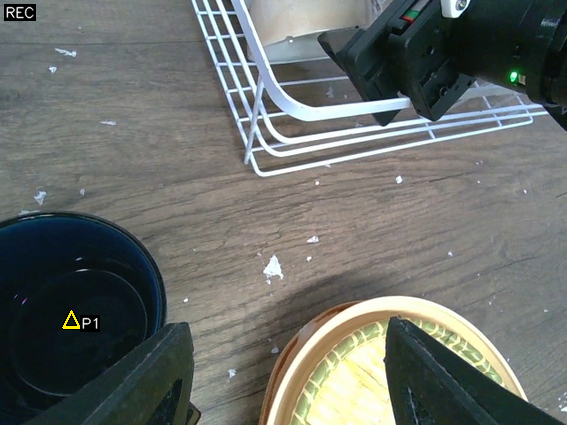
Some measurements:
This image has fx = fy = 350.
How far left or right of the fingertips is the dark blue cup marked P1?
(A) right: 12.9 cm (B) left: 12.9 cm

(B) left: 12.9 cm

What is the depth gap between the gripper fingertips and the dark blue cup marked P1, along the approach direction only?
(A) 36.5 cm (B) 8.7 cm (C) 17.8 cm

(B) 8.7 cm

